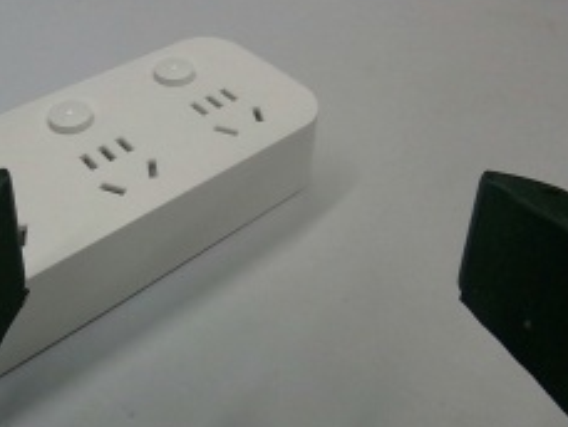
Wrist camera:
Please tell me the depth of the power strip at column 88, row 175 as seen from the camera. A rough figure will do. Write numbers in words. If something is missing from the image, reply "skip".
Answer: one hundred fifty millimetres
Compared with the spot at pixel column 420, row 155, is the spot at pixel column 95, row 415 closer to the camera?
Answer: yes
